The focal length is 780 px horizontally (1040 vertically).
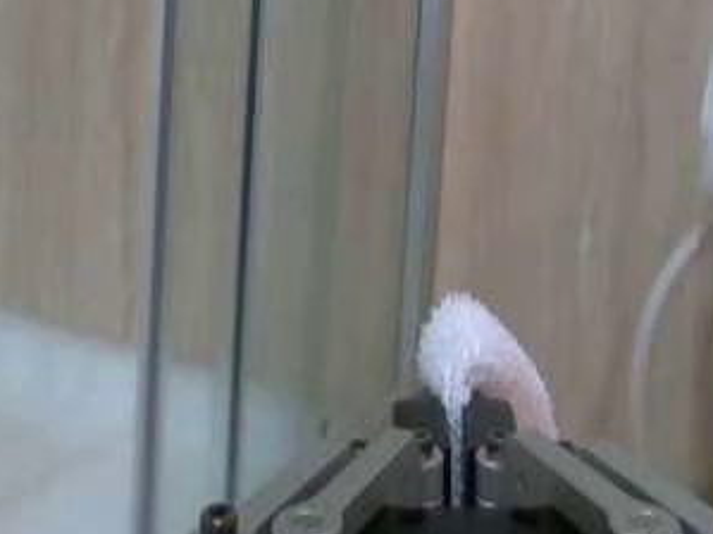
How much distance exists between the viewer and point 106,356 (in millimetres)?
1182

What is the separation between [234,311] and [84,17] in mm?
662

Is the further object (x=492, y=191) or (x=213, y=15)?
(x=492, y=191)

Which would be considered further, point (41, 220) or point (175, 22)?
point (41, 220)

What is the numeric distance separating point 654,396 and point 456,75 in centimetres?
36.7

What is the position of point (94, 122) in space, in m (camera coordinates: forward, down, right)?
(1.155, -0.162, -0.383)

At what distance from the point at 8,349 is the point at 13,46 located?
0.34m

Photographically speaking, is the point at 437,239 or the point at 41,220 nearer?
the point at 437,239

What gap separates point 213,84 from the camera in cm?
60.1

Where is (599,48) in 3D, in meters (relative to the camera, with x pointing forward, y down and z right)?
(0.863, -0.190, 0.283)

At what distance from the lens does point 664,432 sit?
882mm

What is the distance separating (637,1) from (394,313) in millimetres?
393

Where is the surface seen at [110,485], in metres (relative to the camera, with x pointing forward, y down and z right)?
(0.949, 0.188, -0.285)

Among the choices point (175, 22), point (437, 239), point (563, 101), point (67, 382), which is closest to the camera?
point (175, 22)

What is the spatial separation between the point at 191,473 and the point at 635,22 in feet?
1.94

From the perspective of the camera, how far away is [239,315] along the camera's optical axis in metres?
0.64

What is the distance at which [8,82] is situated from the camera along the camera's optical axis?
120.8 centimetres

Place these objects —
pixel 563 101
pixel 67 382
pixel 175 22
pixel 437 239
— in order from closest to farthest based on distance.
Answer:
pixel 175 22 < pixel 563 101 < pixel 437 239 < pixel 67 382

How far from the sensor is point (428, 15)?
2.991ft

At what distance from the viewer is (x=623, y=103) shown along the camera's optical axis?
0.86 meters

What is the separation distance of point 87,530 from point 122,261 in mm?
352

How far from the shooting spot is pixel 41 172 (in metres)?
1.20

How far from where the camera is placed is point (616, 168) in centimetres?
87.0
